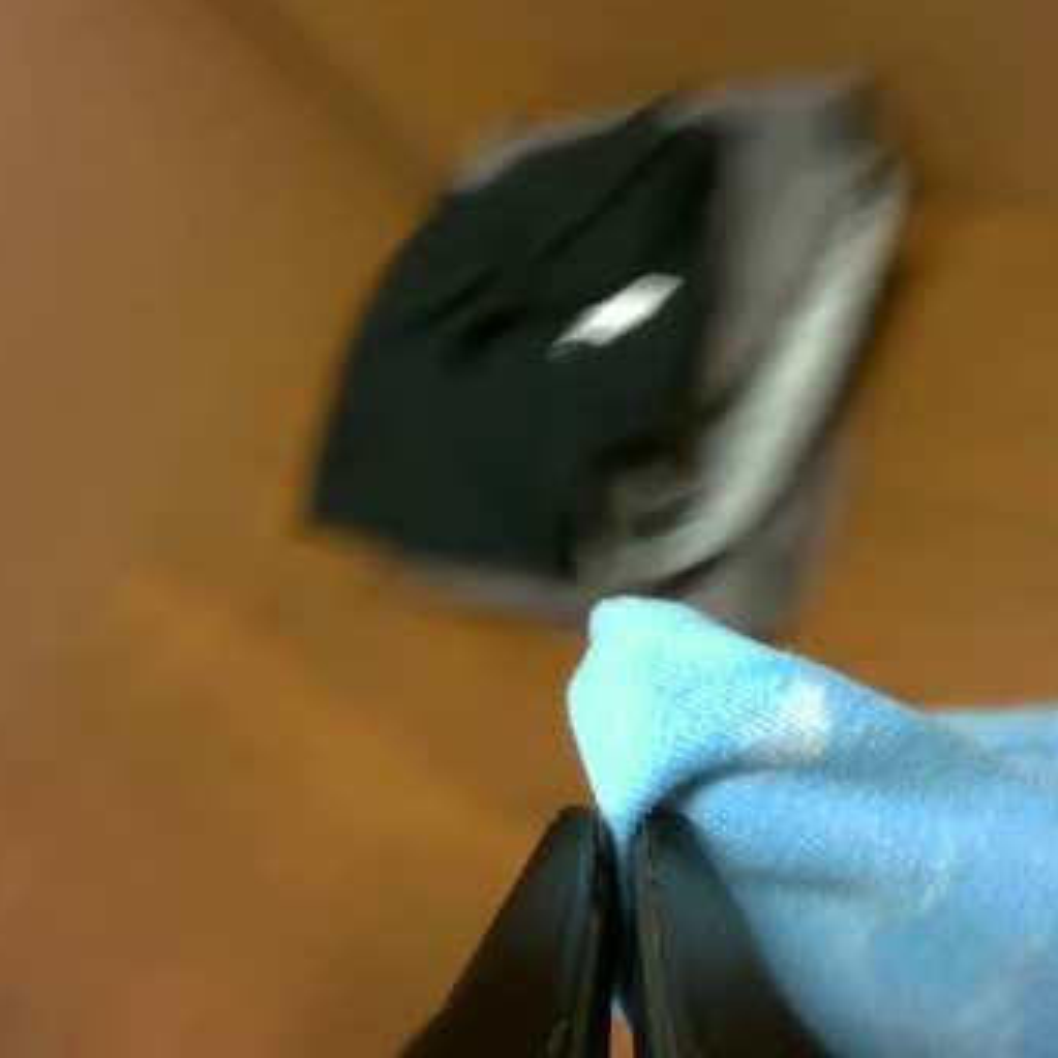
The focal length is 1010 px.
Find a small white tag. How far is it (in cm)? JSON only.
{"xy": [631, 308], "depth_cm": 41.9}
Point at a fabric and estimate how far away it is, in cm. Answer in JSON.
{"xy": [525, 349], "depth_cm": 45.3}
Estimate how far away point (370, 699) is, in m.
0.534
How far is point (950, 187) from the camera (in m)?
0.510
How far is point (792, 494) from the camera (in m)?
0.419
